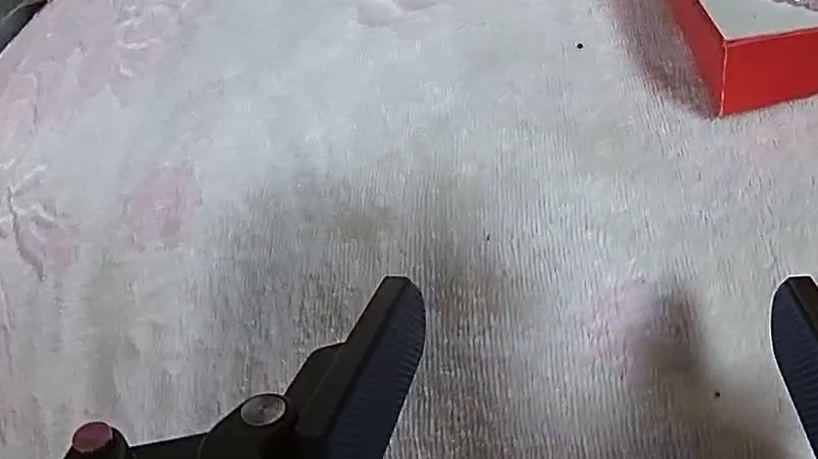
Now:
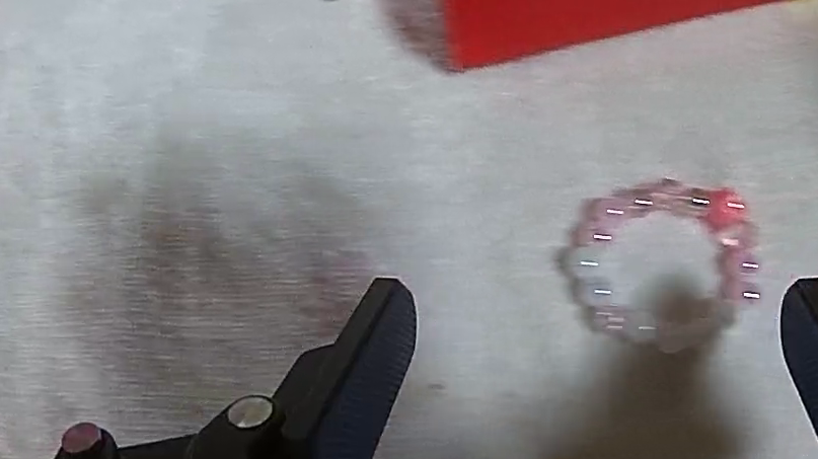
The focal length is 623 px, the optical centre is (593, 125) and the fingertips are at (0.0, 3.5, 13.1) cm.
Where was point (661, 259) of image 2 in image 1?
out of view
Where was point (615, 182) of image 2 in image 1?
out of view
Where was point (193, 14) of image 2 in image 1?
[438, 56]
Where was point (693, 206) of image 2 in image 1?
out of view
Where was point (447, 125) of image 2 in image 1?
[713, 165]
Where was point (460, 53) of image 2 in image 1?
[723, 100]
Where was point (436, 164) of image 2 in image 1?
[708, 200]
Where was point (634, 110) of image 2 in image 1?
out of view
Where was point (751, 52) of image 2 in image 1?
out of view
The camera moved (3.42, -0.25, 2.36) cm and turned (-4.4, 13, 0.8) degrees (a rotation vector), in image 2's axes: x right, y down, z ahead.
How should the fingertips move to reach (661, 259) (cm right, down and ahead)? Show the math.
Match in image 1: out of view, so can't triangulate
Depth ≈ 15.1 cm
Right of the camera = (x − centre x) × depth / focal length = (661 − 593) × 15.1 / 623 = 1.6 cm
Down from the camera = (y − centre y) × depth / focal length = (259 − 125) × 15.1 / 623 = 3.2 cm
From the fingertips = (right, down, depth) − fingertips = (1.6, 3.2, 15.1) − (0.0, 3.5, 13.1) = (1.6, -0.3, 2.0) cm
Between the fingers? no
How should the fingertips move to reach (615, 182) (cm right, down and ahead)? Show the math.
Match in image 1: out of view, so can't triangulate
Depth ≈ 16.3 cm
Right of the camera = (x − centre x) × depth / focal length = (615 − 593) × 16.3 / 623 = 0.6 cm
Down from the camera = (y − centre y) × depth / focal length = (182 − 125) × 16.3 / 623 = 1.5 cm
From the fingertips = (right, down, depth) − fingertips = (0.6, 1.5, 16.3) − (0.0, 3.5, 13.1) = (0.6, -2.0, 3.2) cm
Between the fingers? no
